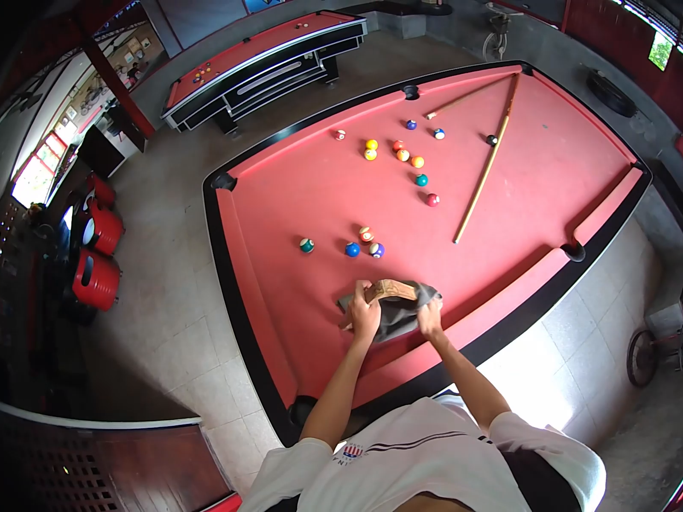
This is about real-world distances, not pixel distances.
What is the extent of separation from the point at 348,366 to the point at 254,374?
36.5 centimetres

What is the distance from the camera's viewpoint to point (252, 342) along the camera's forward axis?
73.5cm

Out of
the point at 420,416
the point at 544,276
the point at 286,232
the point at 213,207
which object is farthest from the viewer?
the point at 213,207

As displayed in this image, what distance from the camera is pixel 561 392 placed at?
38.51 inches

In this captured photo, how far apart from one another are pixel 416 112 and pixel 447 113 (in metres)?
0.141

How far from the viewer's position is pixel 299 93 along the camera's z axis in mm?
2348

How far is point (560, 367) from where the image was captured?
1.034 meters

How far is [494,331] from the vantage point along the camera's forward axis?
617 mm

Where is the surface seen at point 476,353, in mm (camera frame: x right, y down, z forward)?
(347, 255, 583)

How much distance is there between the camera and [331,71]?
225.4 cm

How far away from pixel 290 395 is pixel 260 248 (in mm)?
490

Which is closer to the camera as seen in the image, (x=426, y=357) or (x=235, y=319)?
(x=426, y=357)

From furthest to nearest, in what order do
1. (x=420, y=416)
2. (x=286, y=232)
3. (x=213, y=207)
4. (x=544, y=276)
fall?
(x=213, y=207)
(x=286, y=232)
(x=544, y=276)
(x=420, y=416)

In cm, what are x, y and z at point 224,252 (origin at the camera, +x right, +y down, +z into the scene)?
(-42.9, -1.4, 89.1)

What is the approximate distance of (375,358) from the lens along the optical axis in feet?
2.087

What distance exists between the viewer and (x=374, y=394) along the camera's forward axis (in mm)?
610

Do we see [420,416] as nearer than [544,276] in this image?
Yes

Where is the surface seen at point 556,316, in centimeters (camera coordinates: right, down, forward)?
(127.4, 36.1, 114.1)

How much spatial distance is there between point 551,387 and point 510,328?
38.87 inches

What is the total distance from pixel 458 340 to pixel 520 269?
0.318 m

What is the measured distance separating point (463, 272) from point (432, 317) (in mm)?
241

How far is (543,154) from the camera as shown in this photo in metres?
0.820
